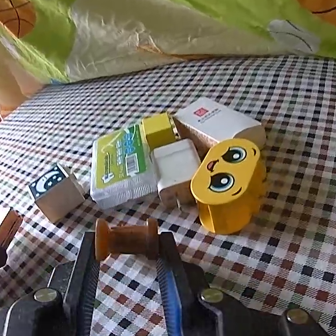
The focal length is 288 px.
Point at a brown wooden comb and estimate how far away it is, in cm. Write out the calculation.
Pixel: (126, 238)
Endpoints: (94, 240), (158, 238)
Size in pixels = √((158 − 94)² + (240 − 238)²) = 64 px
Physical size ≈ 2.7 cm
Distance from the camera = focal length × physical size / size in pixels = 288 × 2.7 / 64 = 12.2 cm
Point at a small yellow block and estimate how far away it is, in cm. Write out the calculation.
Pixel: (158, 131)
Endpoints: (144, 135), (174, 124)
Size in pixels = √((174 − 144)² + (135 − 124)²) = 32 px
Physical size ≈ 2.7 cm
Distance from the camera = focal length × physical size / size in pixels = 288 × 2.7 / 32 = 24.3 cm
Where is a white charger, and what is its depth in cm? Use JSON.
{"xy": [176, 166], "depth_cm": 21.1}
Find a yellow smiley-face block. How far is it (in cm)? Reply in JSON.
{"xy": [226, 185], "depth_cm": 16.6}
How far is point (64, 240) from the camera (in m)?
0.229
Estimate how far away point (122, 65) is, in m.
0.435
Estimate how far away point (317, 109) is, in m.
0.223
